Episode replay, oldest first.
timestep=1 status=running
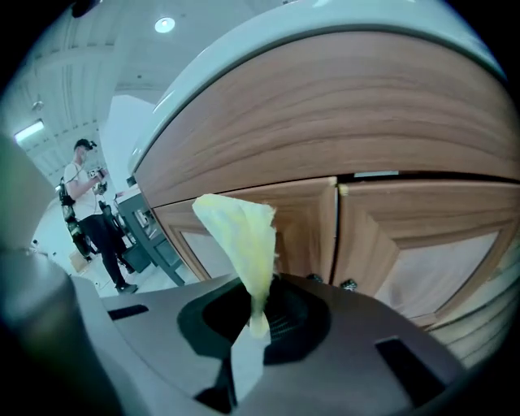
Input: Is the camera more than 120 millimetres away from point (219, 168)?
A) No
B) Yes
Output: A
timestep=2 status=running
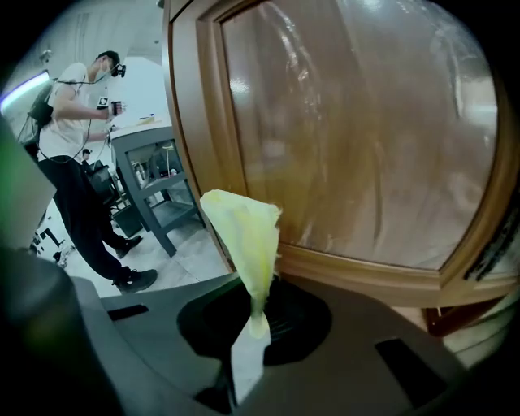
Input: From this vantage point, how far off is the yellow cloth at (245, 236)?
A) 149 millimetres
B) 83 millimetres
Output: B
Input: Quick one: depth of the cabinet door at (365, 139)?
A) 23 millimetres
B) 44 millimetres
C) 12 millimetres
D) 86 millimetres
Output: B
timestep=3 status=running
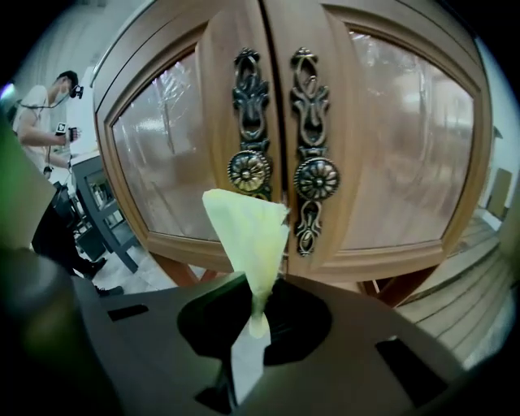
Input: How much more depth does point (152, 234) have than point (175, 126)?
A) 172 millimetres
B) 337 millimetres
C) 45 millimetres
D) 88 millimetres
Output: D
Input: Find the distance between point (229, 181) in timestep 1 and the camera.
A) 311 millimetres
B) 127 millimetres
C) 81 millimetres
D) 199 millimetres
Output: C
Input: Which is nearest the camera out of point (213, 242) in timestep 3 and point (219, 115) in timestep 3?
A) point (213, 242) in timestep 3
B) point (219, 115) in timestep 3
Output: B
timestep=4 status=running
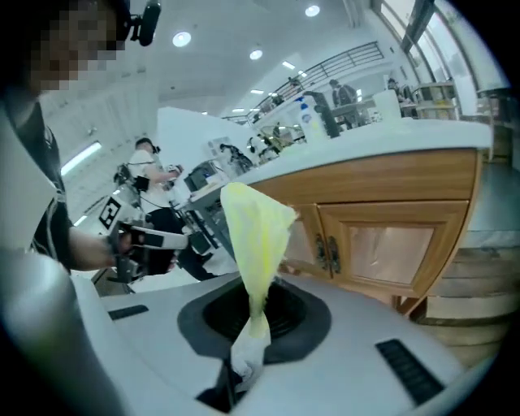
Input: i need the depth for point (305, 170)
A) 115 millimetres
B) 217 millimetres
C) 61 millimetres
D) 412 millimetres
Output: B
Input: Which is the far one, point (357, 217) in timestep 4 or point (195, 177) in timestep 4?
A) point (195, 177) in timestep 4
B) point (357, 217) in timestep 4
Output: A
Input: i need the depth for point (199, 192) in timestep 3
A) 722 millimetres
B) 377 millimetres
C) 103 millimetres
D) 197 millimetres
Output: C
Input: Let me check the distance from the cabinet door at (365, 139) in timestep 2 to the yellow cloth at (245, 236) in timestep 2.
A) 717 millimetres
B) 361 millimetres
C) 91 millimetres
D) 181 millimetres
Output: C
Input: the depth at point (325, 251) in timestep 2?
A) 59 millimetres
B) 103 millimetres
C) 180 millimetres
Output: B
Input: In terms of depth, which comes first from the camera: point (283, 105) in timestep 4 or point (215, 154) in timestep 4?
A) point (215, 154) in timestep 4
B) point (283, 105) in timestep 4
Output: A
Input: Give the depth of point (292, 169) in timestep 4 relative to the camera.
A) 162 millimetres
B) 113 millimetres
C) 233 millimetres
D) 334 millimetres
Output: C
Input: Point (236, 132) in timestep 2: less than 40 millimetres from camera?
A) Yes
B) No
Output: B
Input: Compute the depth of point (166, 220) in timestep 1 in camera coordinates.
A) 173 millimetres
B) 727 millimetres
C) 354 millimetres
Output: A
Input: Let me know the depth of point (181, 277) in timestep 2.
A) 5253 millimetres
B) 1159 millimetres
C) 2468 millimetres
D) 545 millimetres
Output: D
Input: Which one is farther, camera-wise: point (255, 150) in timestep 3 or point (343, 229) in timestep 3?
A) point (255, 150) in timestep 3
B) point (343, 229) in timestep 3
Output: B
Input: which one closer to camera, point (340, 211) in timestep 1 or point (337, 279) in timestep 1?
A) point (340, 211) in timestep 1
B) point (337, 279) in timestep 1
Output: A
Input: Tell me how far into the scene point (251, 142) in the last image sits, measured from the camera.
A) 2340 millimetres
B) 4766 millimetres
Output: B
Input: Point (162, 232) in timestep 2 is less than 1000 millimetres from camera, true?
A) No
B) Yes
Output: B
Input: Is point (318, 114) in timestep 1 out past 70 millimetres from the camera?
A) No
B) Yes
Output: A
